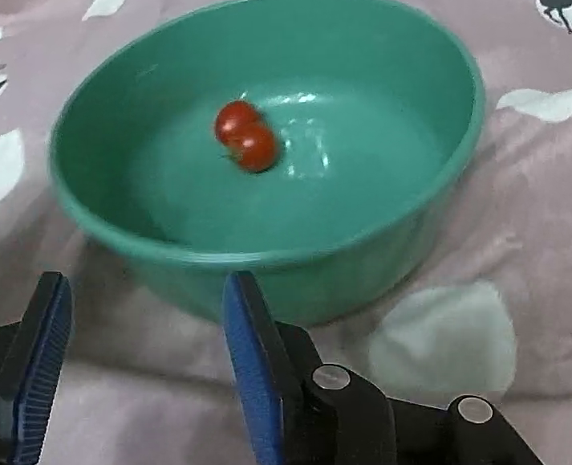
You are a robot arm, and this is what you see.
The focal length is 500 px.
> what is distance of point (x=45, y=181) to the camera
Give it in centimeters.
29.5 cm
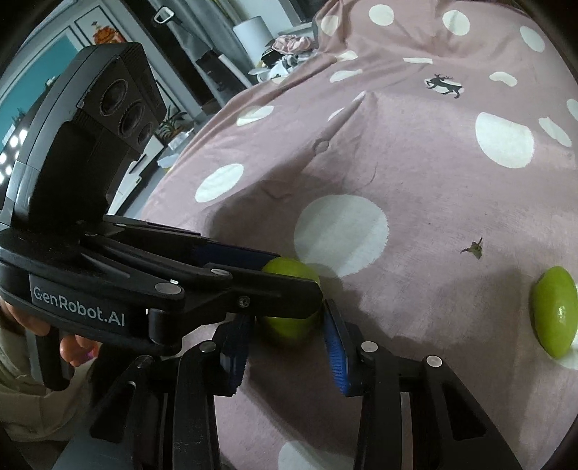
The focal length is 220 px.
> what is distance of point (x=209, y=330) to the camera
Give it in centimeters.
13.4 cm
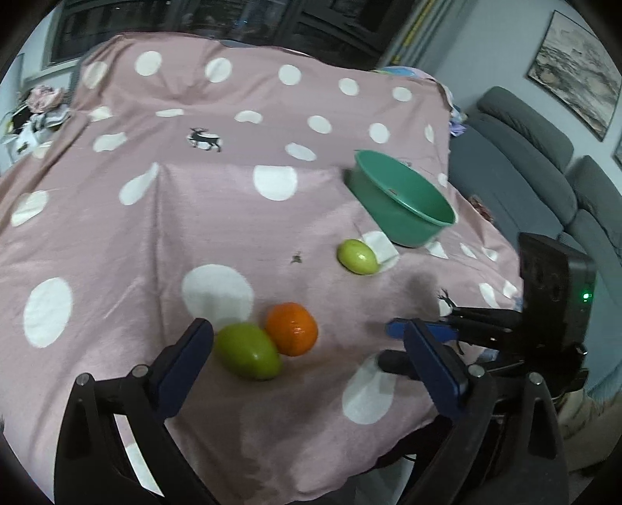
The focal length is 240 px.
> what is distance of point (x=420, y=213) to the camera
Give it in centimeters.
29.5 cm
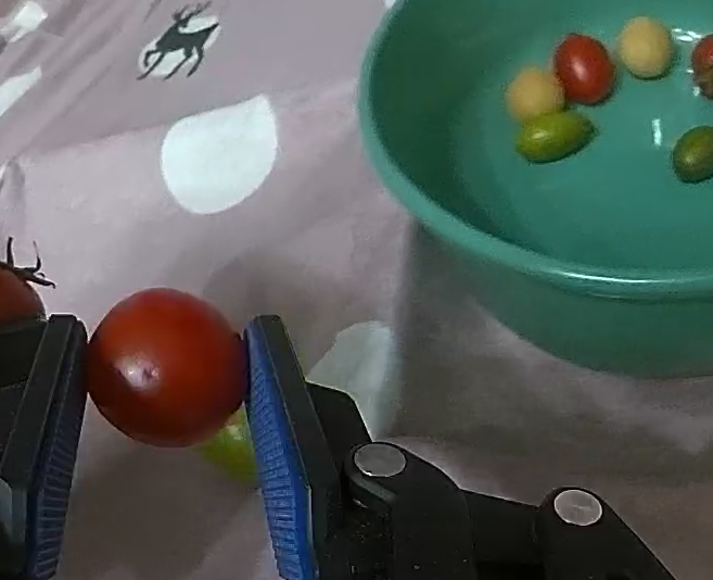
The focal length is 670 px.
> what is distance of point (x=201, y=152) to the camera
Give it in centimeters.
33.5 cm
